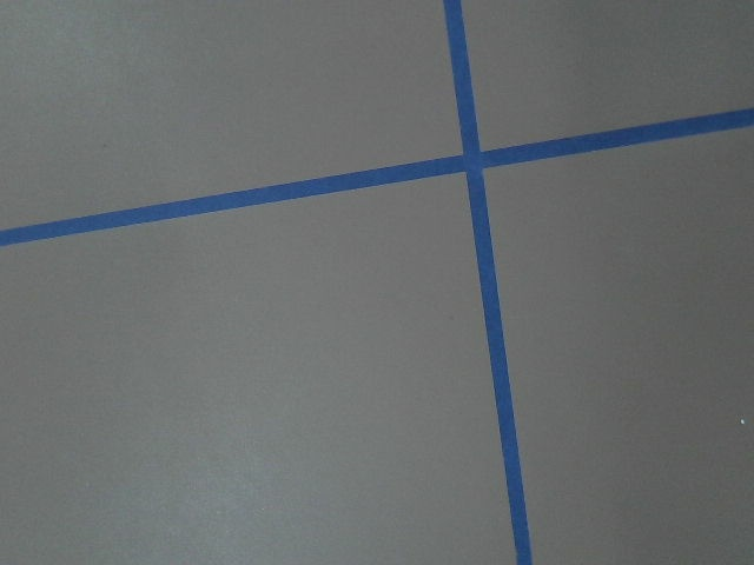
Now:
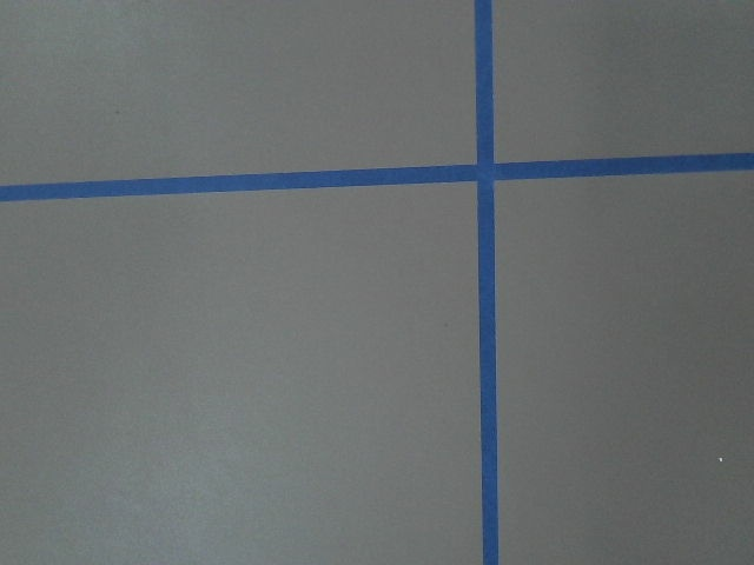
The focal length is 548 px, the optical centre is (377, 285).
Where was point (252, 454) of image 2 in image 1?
[276, 466]
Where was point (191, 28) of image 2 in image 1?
[166, 54]
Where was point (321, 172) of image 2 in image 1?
[310, 181]
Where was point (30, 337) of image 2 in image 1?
[46, 374]
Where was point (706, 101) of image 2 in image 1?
[686, 65]
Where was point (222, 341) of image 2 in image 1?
[233, 358]
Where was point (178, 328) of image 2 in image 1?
[189, 350]
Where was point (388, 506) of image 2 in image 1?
[414, 502]
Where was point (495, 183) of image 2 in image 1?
[484, 171]
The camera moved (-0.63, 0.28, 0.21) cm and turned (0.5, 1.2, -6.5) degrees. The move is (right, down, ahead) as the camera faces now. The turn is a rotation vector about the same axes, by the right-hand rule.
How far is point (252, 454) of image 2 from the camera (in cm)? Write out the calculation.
Same point in image 1: (276, 466)
Lens distortion: small
Corrected for the turn = (276, 466) rotated by (-0.5, -1.2, 6.5) degrees = (244, 459)
Parallax in x = 244 − 252 = -8 px, too small to triangulate
Depth by eye ≈ 35.2 cm
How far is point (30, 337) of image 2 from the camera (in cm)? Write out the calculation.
Same point in image 1: (46, 374)
Lens distortion: small
Corrected for the turn = (46, 374) rotated by (-0.5, -1.2, 6.5) degrees = (21, 341)
Parallax in x = 21 − 30 = -9 px, too small to triangulate
Depth by eye ≈ 35.6 cm
